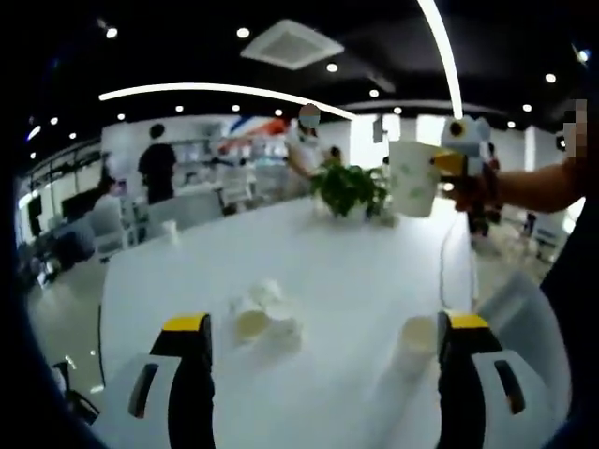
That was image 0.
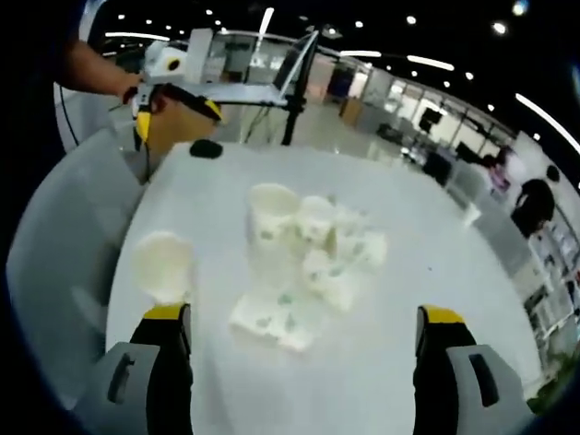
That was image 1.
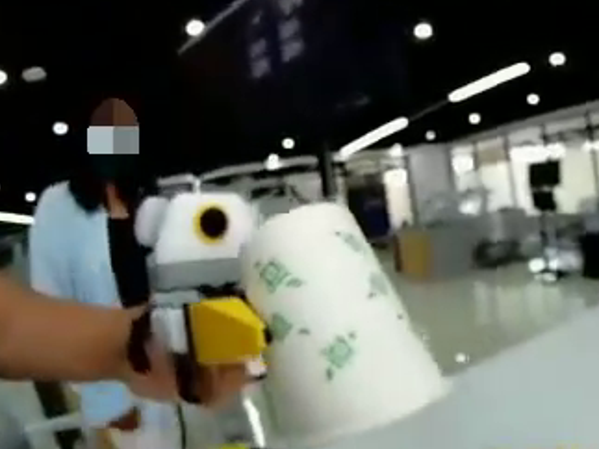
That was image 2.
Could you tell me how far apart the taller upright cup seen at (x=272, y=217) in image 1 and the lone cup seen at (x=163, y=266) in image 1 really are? It comes to 14.6 cm.
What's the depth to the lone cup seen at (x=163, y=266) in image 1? Looks like 15.9 cm.
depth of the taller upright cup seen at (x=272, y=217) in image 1 About 25.1 cm from the camera.
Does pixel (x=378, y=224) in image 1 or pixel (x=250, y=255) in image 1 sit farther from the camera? That's pixel (x=378, y=224) in image 1.
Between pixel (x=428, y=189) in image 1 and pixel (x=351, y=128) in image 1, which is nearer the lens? Pixel (x=428, y=189) in image 1 is nearer the lens.
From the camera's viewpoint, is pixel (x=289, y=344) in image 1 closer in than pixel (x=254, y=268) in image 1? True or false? True.
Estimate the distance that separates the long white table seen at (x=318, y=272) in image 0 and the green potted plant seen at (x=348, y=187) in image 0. That's roughly 40.9 cm.
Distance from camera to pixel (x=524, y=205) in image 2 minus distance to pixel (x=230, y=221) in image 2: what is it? 500.7 cm farther.
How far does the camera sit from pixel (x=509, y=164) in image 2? It's roughly 534.7 cm from the lens.
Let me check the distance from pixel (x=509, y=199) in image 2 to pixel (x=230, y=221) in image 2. approx 606.8 cm
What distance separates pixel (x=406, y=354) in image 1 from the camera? 19.9 cm, roughly.
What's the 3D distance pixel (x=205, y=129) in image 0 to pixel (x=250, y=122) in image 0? I'd say 138.7 cm.
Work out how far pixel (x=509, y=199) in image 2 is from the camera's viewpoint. The camera is 539.8 cm from pixel (x=509, y=199) in image 2.
